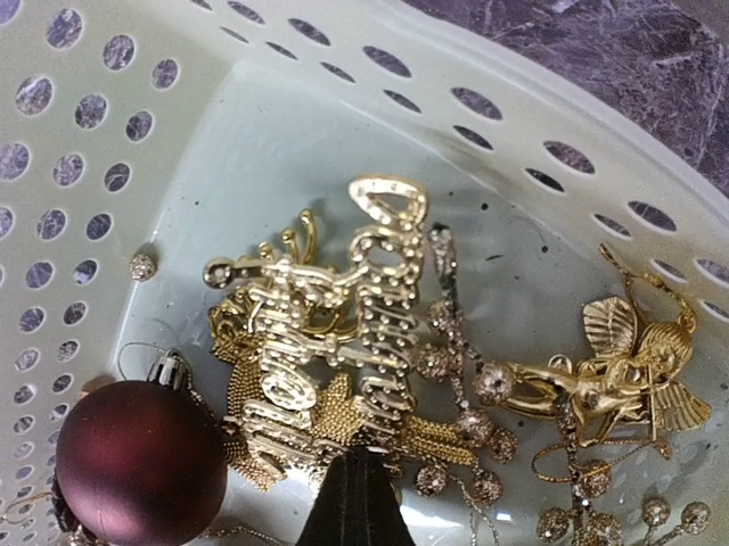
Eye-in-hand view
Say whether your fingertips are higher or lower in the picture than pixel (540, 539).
Higher.
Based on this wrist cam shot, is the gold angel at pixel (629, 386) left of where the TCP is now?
No.
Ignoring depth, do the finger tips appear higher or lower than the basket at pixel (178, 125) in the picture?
Lower.
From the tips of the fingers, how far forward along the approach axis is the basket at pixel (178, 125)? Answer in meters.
About 0.042 m.
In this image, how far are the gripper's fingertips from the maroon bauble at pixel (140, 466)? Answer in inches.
About 2.2 in.
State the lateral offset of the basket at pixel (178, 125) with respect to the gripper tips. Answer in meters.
Left by 0.049 m.
